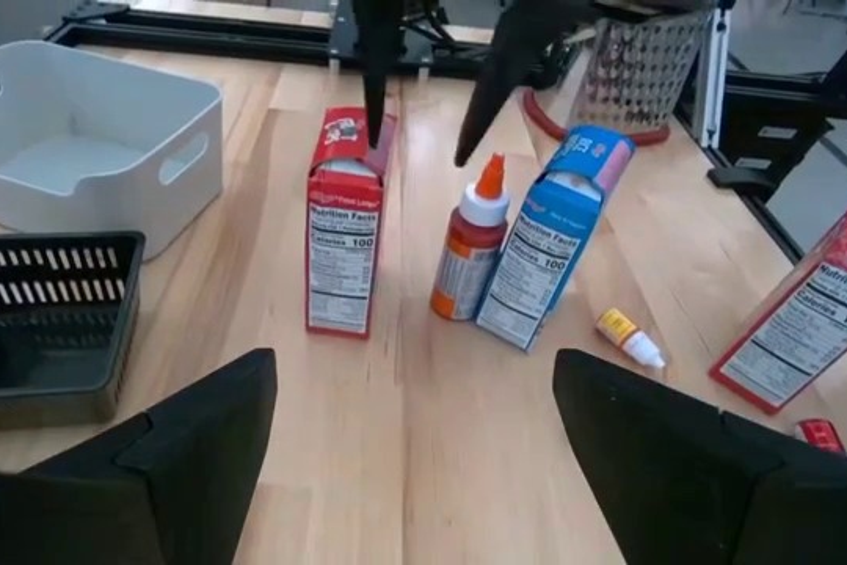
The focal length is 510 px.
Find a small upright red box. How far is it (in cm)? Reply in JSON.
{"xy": [342, 220], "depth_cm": 25.8}
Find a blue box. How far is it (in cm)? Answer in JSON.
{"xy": [549, 236], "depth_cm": 26.8}
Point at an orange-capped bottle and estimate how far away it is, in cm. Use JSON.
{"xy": [468, 244], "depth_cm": 30.4}
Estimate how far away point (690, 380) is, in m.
0.331
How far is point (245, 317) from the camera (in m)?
0.335
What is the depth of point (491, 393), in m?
0.311
